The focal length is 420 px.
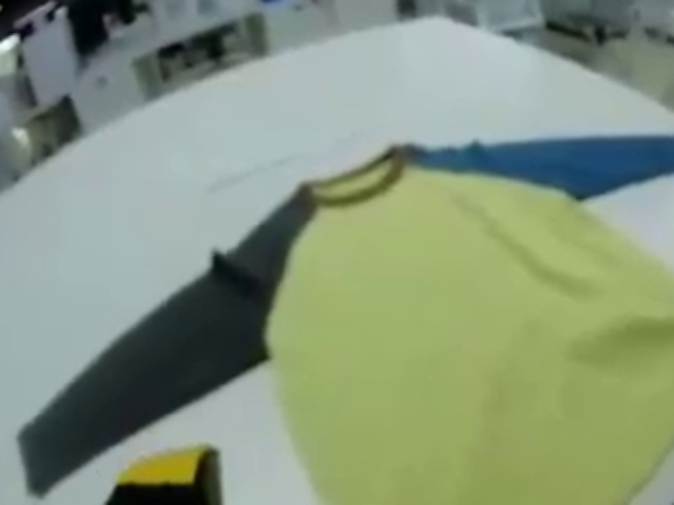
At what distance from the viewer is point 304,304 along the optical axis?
36.3 cm

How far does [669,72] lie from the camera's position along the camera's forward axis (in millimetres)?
2443

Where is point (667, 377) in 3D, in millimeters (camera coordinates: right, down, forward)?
(235, 93, 225)

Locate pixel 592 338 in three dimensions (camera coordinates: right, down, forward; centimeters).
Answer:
(18.9, 6.5, 26.6)

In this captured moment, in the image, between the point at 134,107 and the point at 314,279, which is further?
the point at 134,107

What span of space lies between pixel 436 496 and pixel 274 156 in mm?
480

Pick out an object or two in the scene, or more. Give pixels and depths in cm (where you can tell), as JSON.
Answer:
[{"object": "counter", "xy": [56, 251]}, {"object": "grey sleeve", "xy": [154, 367], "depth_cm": 35.3}, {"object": "neckline", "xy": [359, 178], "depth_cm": 49.0}, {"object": "garment", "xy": [485, 338], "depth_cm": 29.7}]

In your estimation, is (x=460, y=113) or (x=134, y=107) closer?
(x=460, y=113)

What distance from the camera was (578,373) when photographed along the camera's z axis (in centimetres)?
25.2

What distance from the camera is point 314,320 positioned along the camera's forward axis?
1.143ft

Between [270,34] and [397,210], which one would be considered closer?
[397,210]

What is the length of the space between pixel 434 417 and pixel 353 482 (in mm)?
71

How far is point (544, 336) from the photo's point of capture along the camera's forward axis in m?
0.283

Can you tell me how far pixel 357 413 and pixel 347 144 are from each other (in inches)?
15.14

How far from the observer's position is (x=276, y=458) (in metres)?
0.269

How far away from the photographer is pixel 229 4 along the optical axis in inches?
80.95

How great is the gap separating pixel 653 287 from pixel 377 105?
1.639 ft

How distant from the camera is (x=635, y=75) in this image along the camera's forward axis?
7.802 feet
